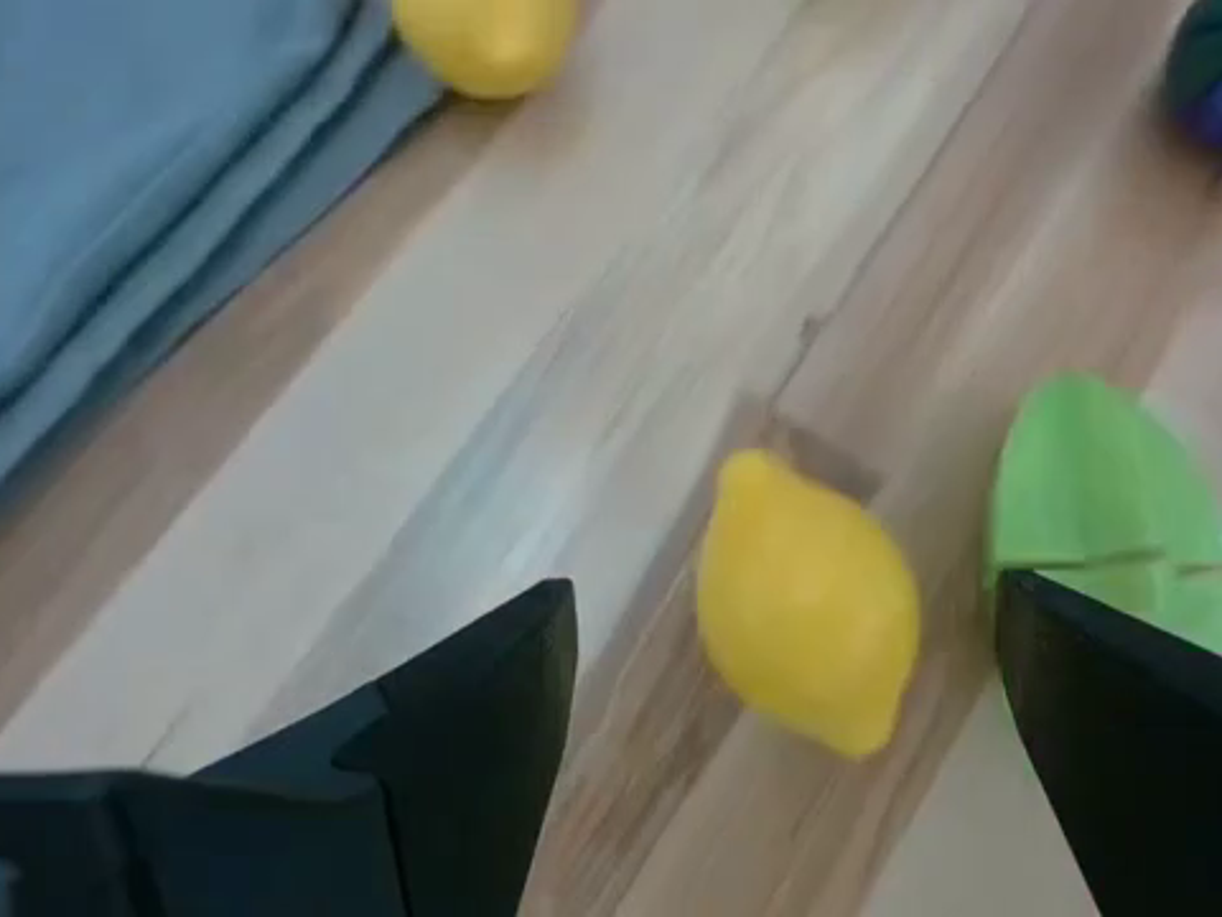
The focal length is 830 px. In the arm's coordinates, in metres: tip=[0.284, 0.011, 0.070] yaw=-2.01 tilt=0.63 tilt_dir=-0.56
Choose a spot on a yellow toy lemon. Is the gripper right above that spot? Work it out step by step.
Yellow toy lemon: pixel (808, 589)
Where the gripper would land: (738, 638)
Offset right in the image: about 0.013 m
Offset up in the image: about 0.008 m
Image right, in the arm's axes = (cos(yaw), sin(yaw)) = (cos(-2.01), sin(-2.01)) = (-0.425, -0.905)
Image up, in the arm's axes = (-sin(yaw), cos(yaw)) = (0.905, -0.425)
Move = offset right * image right + offset up * image up = 0.013 * (-0.425, -0.905) + 0.008 * (0.905, -0.425) = (0.002, -0.015) m
Target = tip + move = (0.284, 0.011) + (0.002, -0.015) = (0.286, -0.004) m
Length of the move = sqrt(0.002^2 + (-0.015)^2) = 0.015 m
Lined up (within 0.02 m)? 0.015 < 0.02, so yes
